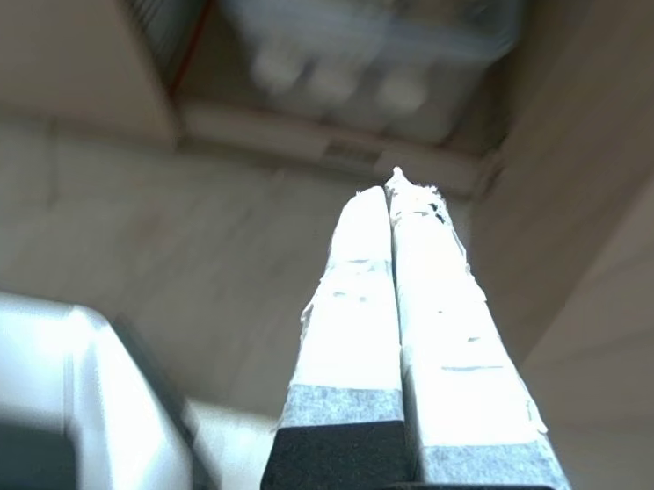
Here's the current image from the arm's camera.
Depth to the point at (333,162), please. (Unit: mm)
about 774 millimeters

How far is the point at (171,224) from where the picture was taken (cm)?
about 81.1 centimeters

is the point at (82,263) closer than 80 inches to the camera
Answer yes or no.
yes

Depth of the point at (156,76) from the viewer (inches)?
about 25.4 inches

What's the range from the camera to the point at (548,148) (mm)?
about 494 millimeters

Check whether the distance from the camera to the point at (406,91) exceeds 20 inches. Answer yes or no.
yes

